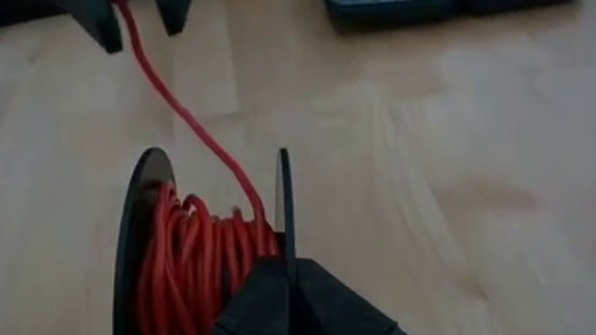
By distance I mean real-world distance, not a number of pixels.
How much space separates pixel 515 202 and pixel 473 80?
10.4 centimetres

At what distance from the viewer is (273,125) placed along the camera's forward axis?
316 mm

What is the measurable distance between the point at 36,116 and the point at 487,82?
30.1 centimetres

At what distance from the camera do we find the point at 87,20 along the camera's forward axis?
0.114 metres

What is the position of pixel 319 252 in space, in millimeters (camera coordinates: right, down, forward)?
(9, 39, 239)

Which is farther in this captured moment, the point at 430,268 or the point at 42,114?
the point at 42,114

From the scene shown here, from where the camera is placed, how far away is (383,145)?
0.293 meters

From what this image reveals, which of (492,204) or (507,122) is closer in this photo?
(492,204)

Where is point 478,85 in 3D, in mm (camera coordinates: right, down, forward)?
(106, -48, 327)

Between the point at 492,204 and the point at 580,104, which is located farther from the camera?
the point at 580,104

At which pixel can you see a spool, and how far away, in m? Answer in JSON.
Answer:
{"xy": [135, 260], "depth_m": 0.103}

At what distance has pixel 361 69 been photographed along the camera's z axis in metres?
0.354

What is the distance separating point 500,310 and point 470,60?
7.40 inches

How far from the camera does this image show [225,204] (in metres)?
0.268

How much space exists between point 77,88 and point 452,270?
0.294 meters

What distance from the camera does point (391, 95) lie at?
32.8cm

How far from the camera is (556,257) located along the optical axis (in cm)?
22.7

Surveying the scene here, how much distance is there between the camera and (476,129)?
29.6 cm
